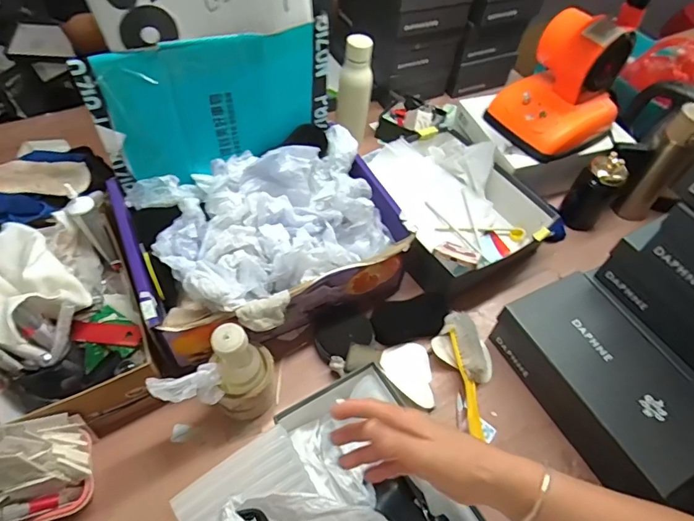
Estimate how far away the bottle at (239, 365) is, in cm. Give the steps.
Edge pixels: (234, 322), (248, 420)
Physical span: about 13.2 cm
Span in pixels = sqrt((248 - 234)^2 + (420 - 322)^2) = 99 px
Focal length: about 460 px
Depth = focal length * physical span / span in pixels = 460 * 13.2 / 99 = 61.3 cm
